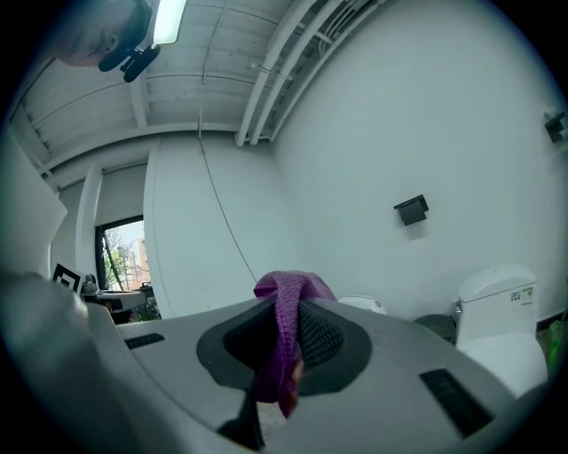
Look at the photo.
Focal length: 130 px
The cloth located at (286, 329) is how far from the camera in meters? It's 0.07 m away.
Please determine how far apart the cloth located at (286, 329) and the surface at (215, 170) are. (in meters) I'd say 1.65 m.
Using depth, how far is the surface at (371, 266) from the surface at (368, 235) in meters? Somewhere around 0.26 m.
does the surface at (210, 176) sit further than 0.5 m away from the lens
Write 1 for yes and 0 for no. 1
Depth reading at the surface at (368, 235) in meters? 0.95 m.
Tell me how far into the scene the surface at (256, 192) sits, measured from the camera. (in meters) 1.49 m or so.
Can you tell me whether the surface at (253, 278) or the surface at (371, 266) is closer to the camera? That's the surface at (371, 266).
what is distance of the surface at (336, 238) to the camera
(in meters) It's roughly 1.21 m from the lens.
